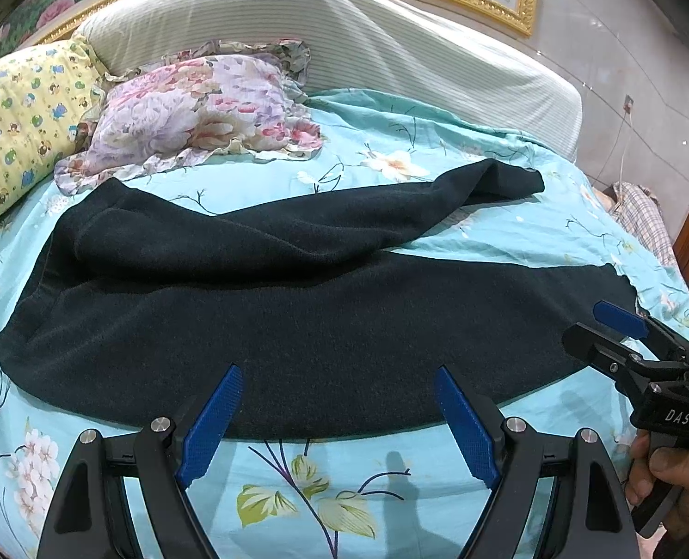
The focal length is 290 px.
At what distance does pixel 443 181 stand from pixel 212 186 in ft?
0.93

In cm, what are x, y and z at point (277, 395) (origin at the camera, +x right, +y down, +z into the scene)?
(-3.8, 6.6, 14.9)

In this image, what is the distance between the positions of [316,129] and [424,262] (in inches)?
12.80

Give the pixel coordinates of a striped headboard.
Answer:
(343, 39)

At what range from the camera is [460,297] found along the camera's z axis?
220mm

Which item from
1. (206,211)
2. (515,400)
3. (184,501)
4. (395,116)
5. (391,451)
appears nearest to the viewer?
(184,501)

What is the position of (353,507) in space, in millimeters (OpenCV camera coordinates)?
(5, 114, 110)

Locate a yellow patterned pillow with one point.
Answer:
(15, 131)

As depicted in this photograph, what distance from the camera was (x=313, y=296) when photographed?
204 mm

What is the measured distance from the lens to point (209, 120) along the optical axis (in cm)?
35.5

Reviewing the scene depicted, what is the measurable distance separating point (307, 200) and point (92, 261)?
21.0 centimetres

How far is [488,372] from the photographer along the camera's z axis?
0.566ft

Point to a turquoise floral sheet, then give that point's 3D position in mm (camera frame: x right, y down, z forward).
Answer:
(343, 486), at (0, 106, 119)

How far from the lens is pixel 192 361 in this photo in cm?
15.2

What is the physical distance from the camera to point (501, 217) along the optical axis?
0.34m

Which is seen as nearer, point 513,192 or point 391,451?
point 391,451

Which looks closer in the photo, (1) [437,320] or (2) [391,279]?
(1) [437,320]

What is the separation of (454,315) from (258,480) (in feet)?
0.57

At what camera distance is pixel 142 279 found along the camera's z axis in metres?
0.18

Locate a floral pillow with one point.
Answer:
(195, 112)

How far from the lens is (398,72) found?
0.48 metres
